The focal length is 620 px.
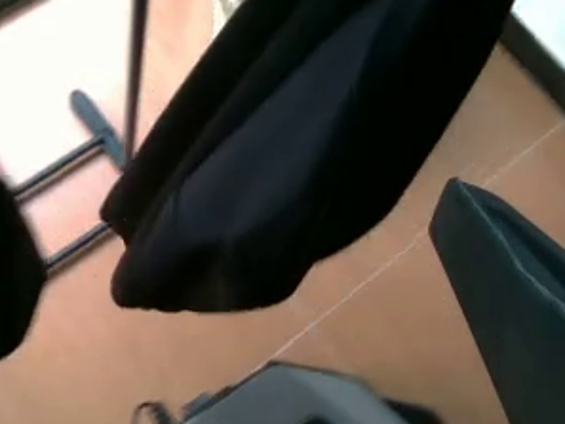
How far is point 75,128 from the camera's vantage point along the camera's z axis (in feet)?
4.00

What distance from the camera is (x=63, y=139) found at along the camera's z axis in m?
1.21

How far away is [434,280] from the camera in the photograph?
1372mm

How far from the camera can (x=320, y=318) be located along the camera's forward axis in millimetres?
1258

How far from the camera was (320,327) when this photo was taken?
49.29 inches

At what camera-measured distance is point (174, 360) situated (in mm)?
1138

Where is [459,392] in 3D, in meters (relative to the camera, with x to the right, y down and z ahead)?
(0.344, 0.363, 1.309)

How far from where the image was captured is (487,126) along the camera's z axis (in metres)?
1.53

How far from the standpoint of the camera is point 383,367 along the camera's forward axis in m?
1.27

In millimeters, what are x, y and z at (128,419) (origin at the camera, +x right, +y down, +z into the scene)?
(-278, 377, 1081)

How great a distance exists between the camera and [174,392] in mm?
1120
